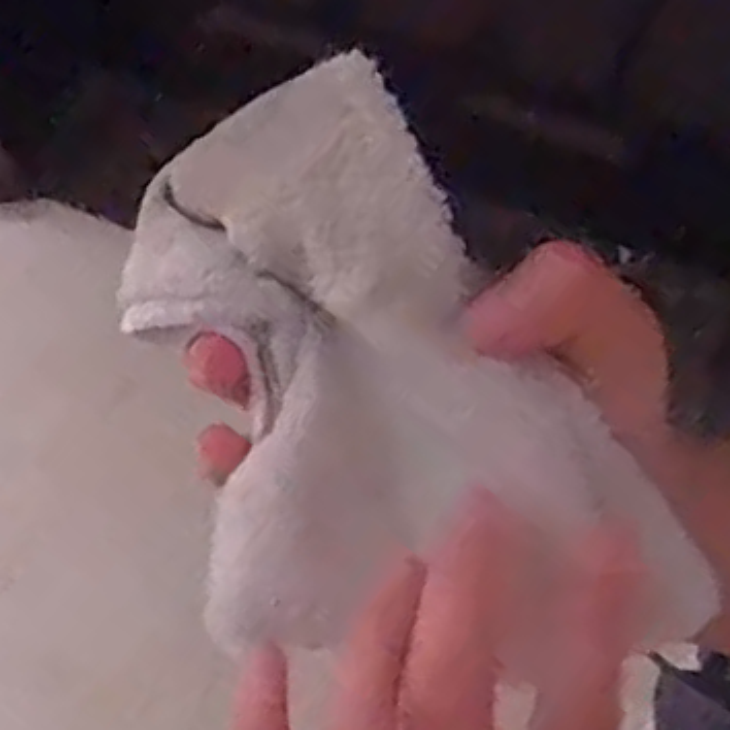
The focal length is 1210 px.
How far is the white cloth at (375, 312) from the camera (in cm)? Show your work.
Edges: (279, 83), (655, 648)
True size ≈ 15.3 cm
Size in pixels = √((655 - 279)² + (648 - 83)²) = 679 px
Distance = focal length × true size / size in pixels = 1210 × 15.3 / 679 = 27.3 cm
